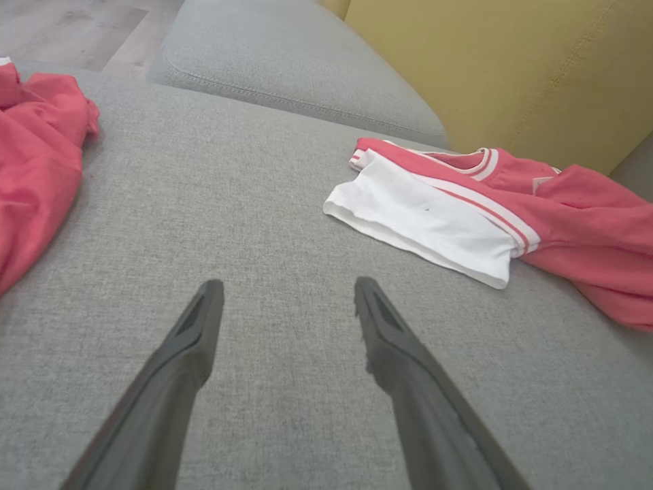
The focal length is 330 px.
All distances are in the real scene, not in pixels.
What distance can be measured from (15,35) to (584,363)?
179.9 cm

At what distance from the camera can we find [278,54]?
22.86 inches

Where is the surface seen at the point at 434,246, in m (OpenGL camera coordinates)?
(0.075, -0.001, -0.244)

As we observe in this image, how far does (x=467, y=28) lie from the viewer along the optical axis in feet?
2.408

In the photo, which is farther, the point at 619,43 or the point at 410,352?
the point at 619,43

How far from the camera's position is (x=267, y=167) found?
25.9 centimetres

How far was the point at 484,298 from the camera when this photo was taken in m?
0.232

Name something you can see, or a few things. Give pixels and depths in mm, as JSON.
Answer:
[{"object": "jersey", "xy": [599, 224], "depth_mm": 267}]

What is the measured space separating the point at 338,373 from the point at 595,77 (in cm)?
66.6

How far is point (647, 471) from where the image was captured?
0.620 feet

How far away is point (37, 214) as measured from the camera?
0.466 ft

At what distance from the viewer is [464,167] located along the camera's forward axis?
35.4 cm

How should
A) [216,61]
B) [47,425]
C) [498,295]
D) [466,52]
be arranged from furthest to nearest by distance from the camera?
[466,52], [216,61], [498,295], [47,425]

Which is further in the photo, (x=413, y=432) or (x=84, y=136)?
(x=84, y=136)

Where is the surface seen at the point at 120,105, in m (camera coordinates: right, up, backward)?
(-0.173, 0.118, -0.263)

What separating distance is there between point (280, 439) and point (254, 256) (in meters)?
0.096

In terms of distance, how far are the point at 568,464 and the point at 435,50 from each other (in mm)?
874

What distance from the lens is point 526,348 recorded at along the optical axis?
0.214 meters
